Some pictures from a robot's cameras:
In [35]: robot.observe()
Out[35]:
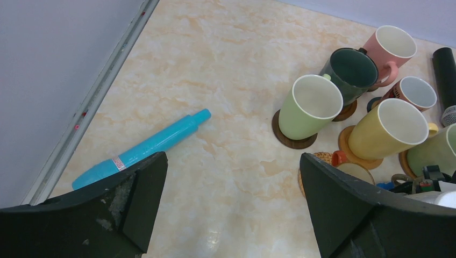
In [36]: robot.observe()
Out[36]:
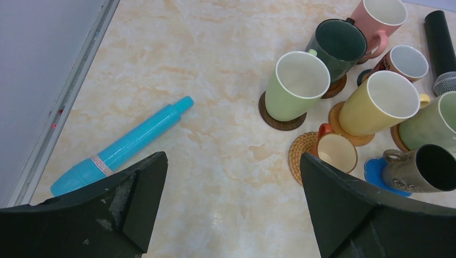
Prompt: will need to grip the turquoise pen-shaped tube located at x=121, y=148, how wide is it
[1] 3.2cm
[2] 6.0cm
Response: [1]

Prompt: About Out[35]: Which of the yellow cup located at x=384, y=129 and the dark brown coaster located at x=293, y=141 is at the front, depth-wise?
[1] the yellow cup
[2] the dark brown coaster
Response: [1]

